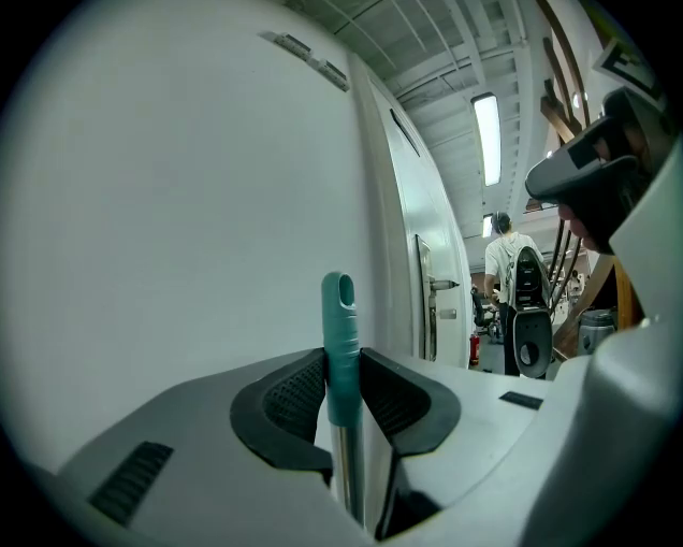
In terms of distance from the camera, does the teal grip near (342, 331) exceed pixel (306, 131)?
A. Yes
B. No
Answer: B
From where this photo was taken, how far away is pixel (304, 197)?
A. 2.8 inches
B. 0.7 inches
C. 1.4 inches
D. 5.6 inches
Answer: D
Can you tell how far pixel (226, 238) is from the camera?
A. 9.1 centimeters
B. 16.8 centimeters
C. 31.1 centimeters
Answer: A
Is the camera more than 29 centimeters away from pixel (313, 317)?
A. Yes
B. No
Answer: B
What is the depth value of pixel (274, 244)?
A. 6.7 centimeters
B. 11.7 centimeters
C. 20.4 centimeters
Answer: B
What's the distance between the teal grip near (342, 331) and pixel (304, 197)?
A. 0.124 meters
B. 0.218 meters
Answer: A
